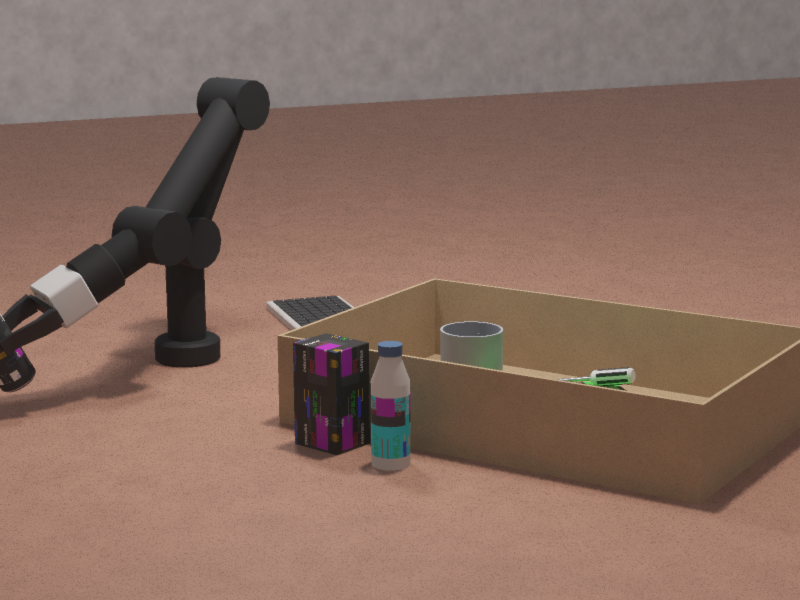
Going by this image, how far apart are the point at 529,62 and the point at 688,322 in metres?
3.763

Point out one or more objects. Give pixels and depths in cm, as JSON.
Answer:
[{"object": "screwdriver", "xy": [608, 377], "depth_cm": 227.6}, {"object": "box", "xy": [331, 393], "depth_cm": 210.0}]

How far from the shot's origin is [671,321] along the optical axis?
2347 mm

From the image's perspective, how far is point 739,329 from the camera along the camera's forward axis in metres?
2.295

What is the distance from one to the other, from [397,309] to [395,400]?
0.438 metres

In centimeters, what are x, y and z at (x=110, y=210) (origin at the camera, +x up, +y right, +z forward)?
(20.2, -65.2, 378.9)

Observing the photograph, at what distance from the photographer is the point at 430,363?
2.100 m

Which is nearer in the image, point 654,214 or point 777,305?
point 777,305

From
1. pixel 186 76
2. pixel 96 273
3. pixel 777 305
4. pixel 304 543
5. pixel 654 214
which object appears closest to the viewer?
pixel 304 543

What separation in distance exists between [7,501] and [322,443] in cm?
40.0

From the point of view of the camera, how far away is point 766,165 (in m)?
4.374

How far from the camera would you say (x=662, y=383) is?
237.4cm

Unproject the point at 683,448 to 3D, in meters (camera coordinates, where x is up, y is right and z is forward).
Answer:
(-0.171, 0.326, 1.935)

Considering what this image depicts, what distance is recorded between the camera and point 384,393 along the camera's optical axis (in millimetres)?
2037

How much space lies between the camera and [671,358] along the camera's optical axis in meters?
2.359

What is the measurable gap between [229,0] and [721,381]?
3483mm

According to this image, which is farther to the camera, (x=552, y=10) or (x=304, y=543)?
(x=552, y=10)

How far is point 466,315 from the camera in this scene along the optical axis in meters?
2.527
